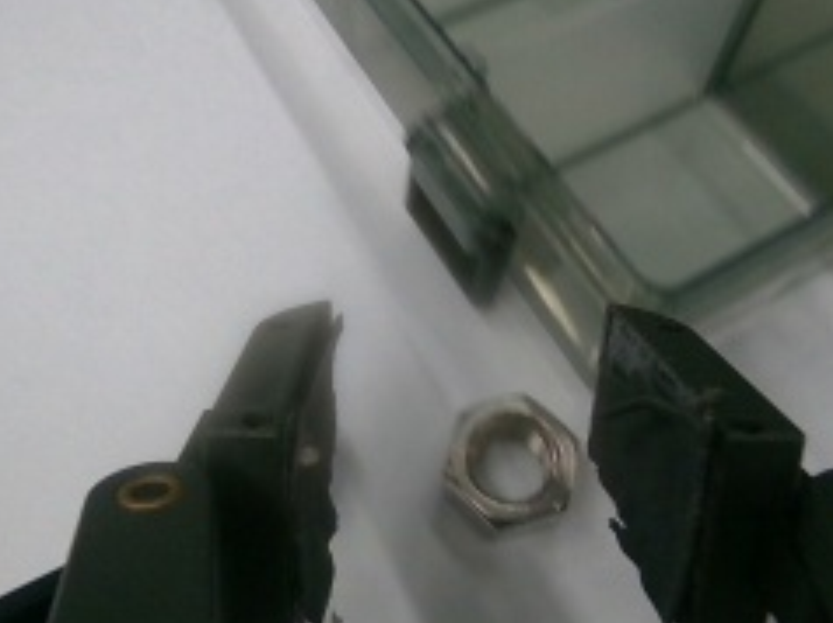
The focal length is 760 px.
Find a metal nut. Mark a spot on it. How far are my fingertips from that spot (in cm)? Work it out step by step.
Where the fingertips would meet: at (451, 376), depth ≈ 11.2 cm
Metal nut: at (502, 421), depth ≈ 13.0 cm
Ahead = object depth - fingertip depth = 13.0 - 11.2 = 1.8 cm
Right of the fingertips ≈ 1.0 cm
Down from the fingertips ≈ 0.9 cm
Distance = √(ahead² + right² + down²) = √(1.8² + 1.0² + 0.9²) = 2.2 cm
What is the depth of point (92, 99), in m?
0.175
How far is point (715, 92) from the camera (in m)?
0.164
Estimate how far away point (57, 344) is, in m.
0.148
